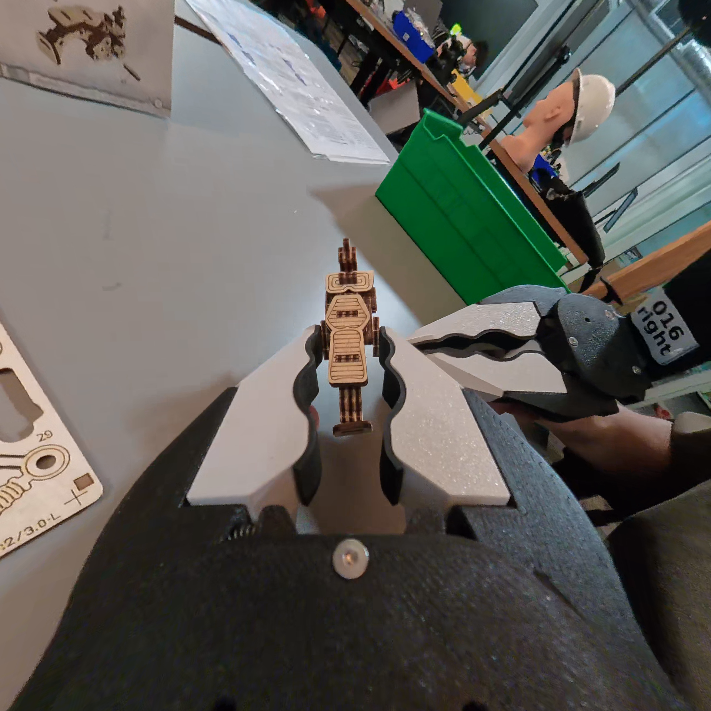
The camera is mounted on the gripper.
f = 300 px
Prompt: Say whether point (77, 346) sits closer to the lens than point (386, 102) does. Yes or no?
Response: yes

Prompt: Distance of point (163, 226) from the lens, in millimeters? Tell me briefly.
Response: Point (163, 226) is at a depth of 174 mm.

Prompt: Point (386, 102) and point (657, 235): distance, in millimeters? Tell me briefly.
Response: In the real scene, point (386, 102) and point (657, 235) are separated by 4731 mm, point to point.

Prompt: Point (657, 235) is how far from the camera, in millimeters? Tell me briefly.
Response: The depth of point (657, 235) is 4549 mm.

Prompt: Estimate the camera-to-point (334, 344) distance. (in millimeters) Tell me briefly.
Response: Along the camera's viewing axis, point (334, 344) is 120 mm out.

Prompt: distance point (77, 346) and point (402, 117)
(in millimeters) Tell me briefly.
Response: From point (77, 346) to point (402, 117) it is 3309 mm.

